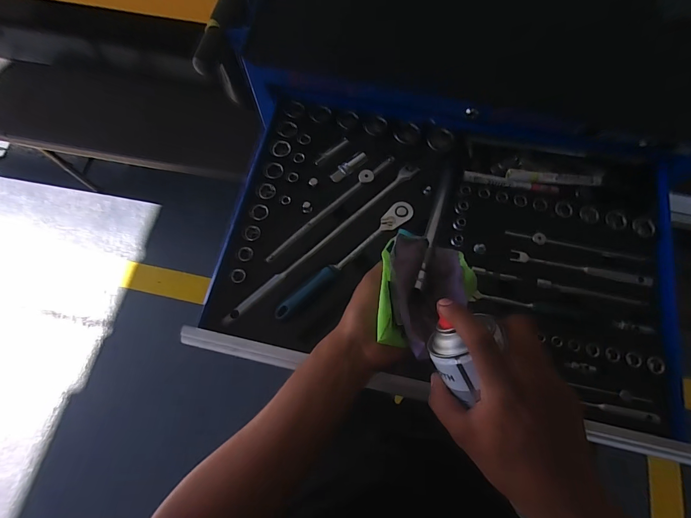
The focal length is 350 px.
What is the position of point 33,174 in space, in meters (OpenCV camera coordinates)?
(-1.373, -0.370, 1.549)

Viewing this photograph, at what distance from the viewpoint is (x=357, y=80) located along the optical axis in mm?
549

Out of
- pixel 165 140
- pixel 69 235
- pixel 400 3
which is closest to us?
pixel 400 3

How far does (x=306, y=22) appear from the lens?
517 millimetres

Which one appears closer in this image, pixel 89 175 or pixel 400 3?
pixel 400 3

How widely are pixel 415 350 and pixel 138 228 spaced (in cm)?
145.3

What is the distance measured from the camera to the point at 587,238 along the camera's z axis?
0.494 m

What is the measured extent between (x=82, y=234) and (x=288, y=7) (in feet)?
4.655

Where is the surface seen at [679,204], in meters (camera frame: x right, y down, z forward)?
(1.604, -0.261, 1.691)

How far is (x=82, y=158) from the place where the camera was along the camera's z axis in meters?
1.376

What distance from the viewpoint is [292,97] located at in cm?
53.6

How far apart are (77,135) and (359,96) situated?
137.7cm

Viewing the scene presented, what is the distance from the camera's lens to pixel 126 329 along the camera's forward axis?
132.4cm

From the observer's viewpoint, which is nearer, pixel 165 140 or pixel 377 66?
pixel 377 66

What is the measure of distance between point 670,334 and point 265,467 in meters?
0.502

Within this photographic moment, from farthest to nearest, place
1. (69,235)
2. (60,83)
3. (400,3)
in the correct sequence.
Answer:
(69,235), (60,83), (400,3)

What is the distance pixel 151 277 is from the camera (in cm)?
136.3

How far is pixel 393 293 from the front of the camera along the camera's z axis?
33.5cm

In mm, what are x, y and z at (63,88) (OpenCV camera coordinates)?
(-1059, -639, 1323)

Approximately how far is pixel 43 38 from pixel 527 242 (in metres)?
1.994

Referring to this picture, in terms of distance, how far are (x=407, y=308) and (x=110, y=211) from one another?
64.30 inches

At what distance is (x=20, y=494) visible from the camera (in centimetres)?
119.6

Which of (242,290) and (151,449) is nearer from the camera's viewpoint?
(242,290)
